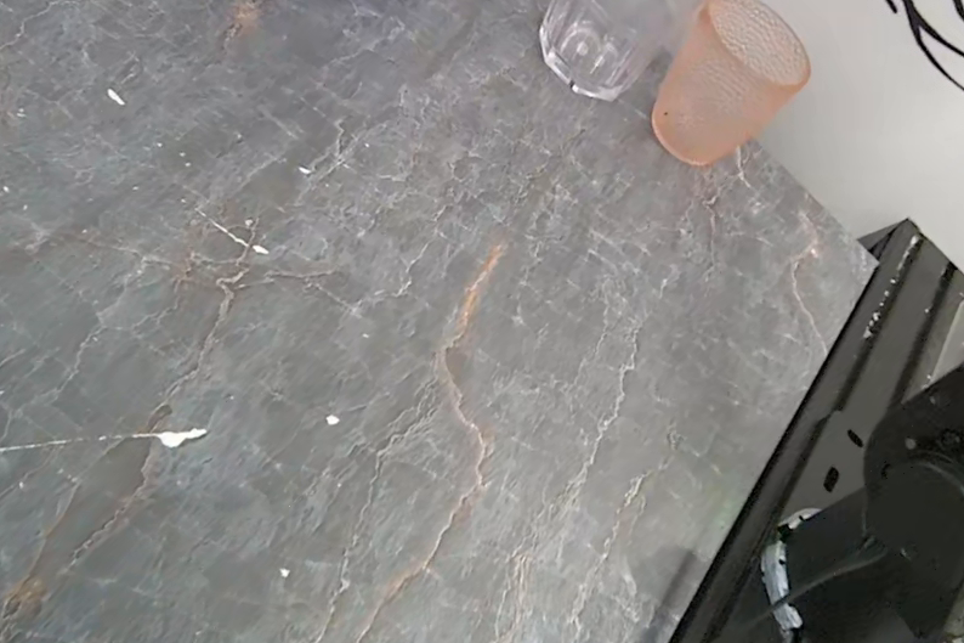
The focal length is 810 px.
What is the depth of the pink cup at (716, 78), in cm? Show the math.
Real span ≈ 6.7 cm
Opposite edges: (673, 57), (780, 110)
Span in pixels = √((780 - 673)² + (110 - 57)²) = 119 px
Distance from the camera = focal length × real span / span in pixels = 810 × 6.7 / 119 = 45.6 cm
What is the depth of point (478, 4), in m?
0.504
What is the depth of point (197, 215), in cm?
34.2
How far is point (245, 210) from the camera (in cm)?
35.3
